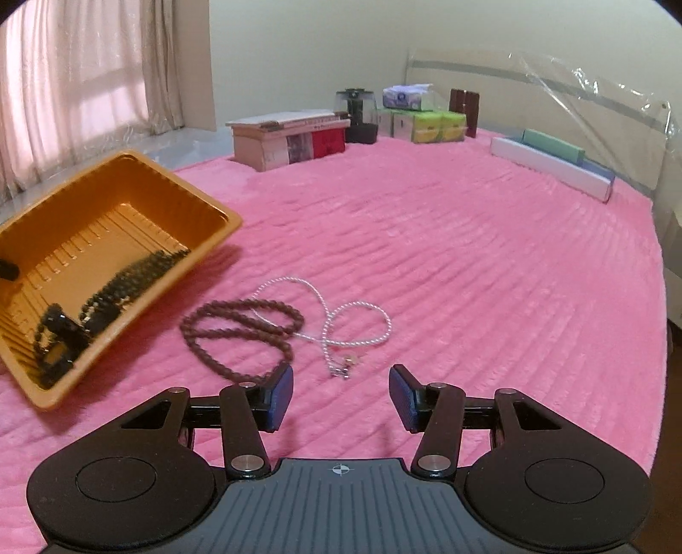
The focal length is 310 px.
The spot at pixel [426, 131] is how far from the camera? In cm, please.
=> 80.9 centimeters.
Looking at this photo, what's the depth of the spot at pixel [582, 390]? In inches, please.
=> It's 8.0 inches away.
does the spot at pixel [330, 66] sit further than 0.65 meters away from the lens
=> yes
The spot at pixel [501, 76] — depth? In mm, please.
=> The camera is 1285 millimeters from the spot at pixel [501, 76].
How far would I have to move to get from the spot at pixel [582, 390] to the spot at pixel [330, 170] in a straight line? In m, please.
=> 0.553 meters or so.
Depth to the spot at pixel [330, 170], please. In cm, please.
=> The spot at pixel [330, 170] sits about 59.2 centimeters away.
